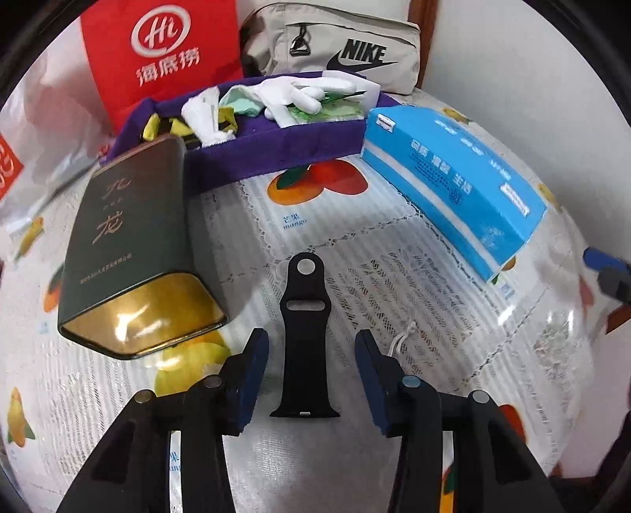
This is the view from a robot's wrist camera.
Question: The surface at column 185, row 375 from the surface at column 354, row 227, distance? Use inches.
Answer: Just about 5.6 inches.

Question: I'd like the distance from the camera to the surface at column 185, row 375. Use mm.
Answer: Estimated at 111 millimetres.

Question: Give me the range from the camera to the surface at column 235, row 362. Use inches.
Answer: Estimated at 3.5 inches.

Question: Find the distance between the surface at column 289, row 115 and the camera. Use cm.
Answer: Roughly 19.6 centimetres from the viewpoint.

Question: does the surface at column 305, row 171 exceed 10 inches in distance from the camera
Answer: No.

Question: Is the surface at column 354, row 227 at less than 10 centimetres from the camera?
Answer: No.

